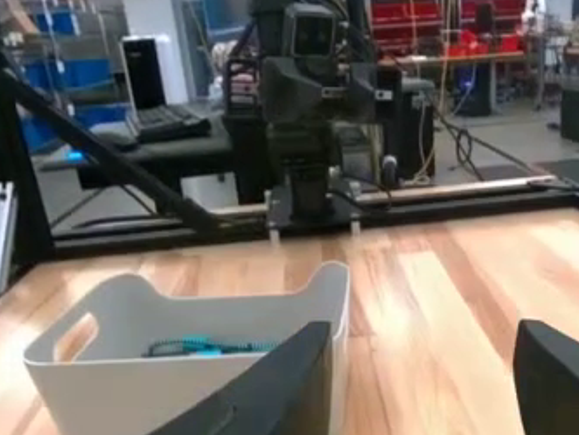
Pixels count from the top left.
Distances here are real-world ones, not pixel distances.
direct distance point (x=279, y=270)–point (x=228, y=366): 34.9 centimeters
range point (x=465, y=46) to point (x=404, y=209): 456.2 centimeters
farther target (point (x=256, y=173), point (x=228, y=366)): Point (x=256, y=173)
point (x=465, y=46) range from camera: 485.4 centimeters
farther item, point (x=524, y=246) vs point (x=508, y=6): Point (x=508, y=6)
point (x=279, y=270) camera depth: 65.8 centimeters
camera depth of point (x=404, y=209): 78.1 centimeters
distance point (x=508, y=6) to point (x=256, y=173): 438.5 centimeters
